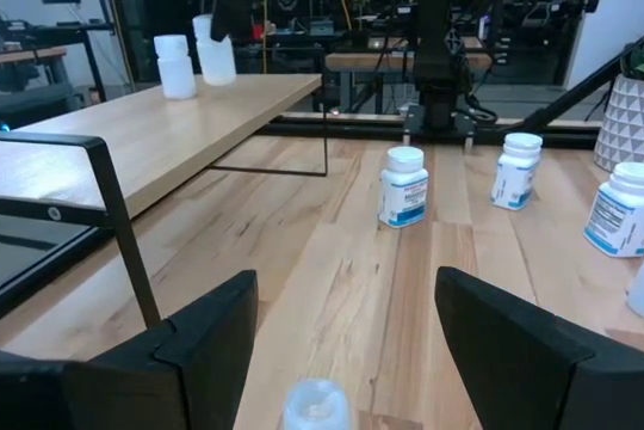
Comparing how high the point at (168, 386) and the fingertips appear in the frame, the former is lower.
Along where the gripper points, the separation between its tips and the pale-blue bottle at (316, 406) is 1.9in.
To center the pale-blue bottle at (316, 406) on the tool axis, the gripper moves 0.3in to the left and 3.7in down.
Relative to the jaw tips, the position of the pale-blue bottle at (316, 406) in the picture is lower.
